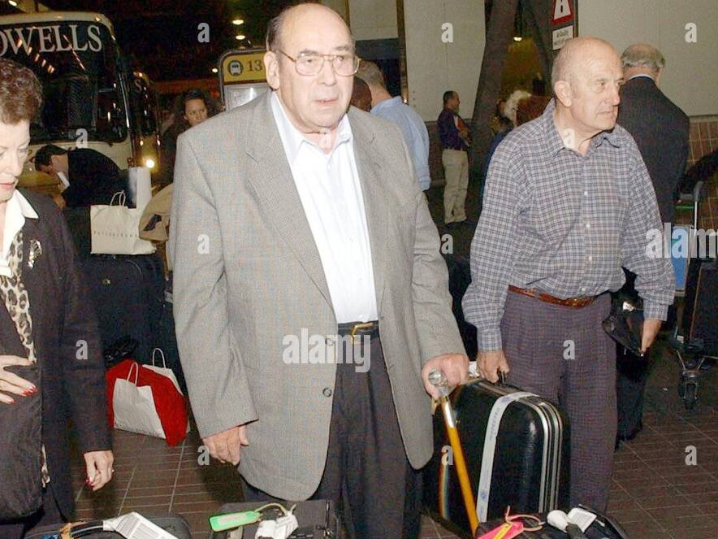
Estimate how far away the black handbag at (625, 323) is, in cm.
394.1
